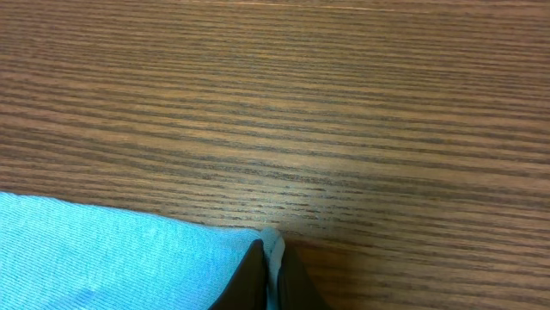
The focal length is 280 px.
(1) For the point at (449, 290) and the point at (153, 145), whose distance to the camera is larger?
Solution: point at (153, 145)
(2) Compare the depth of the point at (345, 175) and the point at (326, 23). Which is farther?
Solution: point at (326, 23)
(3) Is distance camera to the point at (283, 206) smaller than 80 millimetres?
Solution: nope
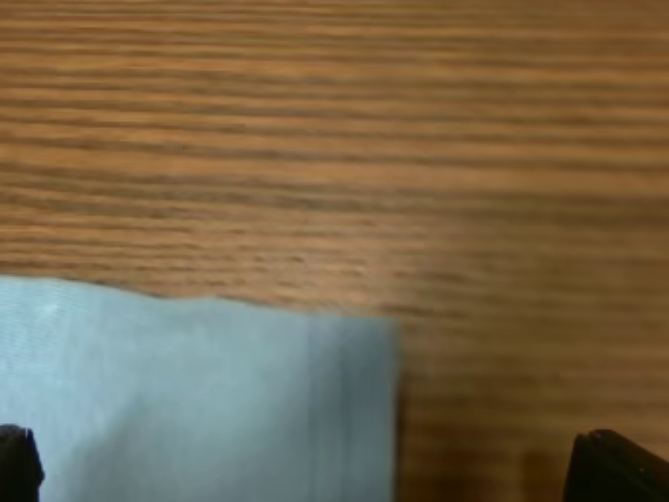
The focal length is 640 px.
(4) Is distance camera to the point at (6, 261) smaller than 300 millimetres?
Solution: yep
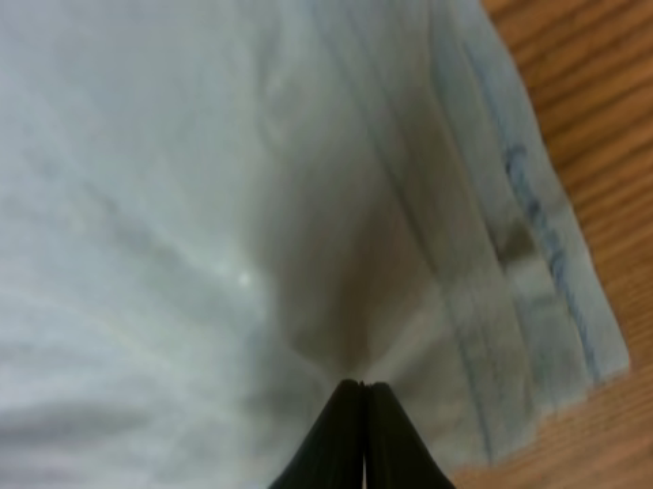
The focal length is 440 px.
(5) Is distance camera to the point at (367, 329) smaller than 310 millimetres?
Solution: yep
